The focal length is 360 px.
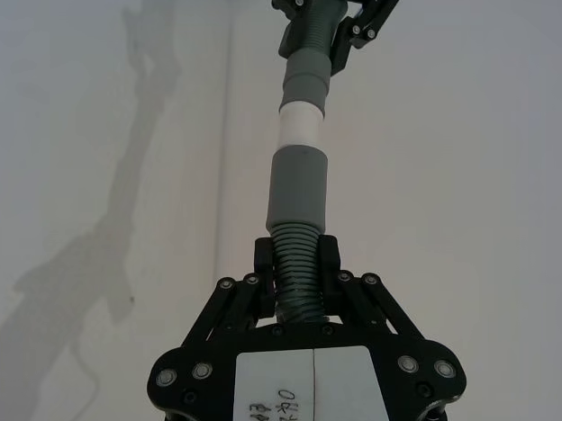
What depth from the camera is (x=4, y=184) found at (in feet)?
0.642

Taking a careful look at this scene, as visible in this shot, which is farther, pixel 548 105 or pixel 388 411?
pixel 548 105

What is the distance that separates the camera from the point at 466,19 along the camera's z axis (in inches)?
19.91

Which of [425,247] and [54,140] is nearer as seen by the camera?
[54,140]

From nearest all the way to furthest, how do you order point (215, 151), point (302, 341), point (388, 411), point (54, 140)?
point (388, 411), point (302, 341), point (54, 140), point (215, 151)

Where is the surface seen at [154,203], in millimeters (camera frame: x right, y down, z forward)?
(-108, -6, 302)

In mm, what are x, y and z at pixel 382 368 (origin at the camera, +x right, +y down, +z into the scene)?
(30, 47, 103)

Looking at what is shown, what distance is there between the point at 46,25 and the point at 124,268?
0.567ft

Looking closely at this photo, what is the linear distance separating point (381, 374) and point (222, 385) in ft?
0.150

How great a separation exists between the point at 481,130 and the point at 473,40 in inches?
5.53

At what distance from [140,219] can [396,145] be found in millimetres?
342

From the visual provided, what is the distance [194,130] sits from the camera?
36.6 centimetres

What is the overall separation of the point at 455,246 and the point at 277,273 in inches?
13.20

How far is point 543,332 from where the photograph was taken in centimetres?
38.7

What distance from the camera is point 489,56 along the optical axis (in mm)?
485

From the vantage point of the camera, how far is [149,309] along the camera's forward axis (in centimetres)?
28.3

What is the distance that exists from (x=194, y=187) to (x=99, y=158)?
0.112 meters

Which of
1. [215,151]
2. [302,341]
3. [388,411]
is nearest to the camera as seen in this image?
[388,411]

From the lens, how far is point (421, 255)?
42.2 centimetres

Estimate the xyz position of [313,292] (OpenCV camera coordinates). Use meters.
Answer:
(0.014, 0.036, 0.155)

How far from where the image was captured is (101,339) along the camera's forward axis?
0.240 metres

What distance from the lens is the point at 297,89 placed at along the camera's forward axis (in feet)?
0.670

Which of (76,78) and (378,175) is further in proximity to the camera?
(378,175)
